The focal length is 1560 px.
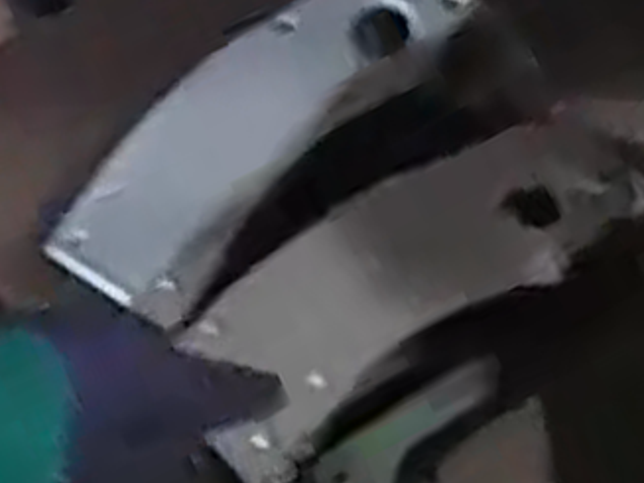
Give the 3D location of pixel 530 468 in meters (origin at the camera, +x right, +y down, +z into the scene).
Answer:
(0.072, 0.078, 0.543)

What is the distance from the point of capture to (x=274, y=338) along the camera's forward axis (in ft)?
1.892

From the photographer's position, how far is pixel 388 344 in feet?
1.880

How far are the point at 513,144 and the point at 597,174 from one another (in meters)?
0.033

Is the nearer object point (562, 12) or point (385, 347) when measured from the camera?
point (385, 347)

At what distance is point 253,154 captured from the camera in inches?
23.79

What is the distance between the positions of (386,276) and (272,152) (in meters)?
0.069

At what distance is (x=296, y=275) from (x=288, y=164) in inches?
1.83

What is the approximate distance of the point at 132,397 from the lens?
55.6 cm

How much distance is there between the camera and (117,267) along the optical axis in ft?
1.993

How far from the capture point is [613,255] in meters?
0.559

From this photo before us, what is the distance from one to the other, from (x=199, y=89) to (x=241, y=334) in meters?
0.098

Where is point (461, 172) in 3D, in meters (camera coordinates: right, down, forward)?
(0.052, -0.025, 0.576)

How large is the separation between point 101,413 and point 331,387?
0.083 meters

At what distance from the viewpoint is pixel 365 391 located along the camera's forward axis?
575 millimetres

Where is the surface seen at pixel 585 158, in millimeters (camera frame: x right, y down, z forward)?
(97, -30, 567)

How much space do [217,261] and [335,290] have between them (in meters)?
0.050

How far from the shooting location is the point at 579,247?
0.564m

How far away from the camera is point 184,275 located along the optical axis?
595mm
